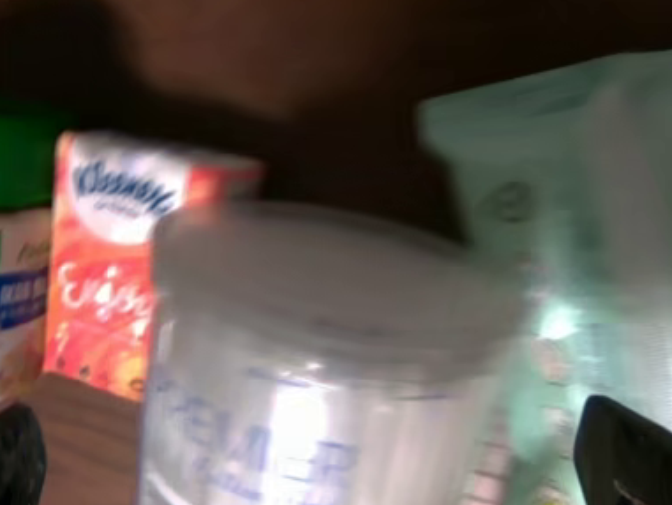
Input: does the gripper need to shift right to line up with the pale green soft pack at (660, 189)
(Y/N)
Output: Y
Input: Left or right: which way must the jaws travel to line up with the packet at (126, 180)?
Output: Left
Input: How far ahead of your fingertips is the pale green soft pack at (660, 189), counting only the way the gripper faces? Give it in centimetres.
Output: 3.8 cm
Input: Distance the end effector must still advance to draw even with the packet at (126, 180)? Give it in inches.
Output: 2.8 in
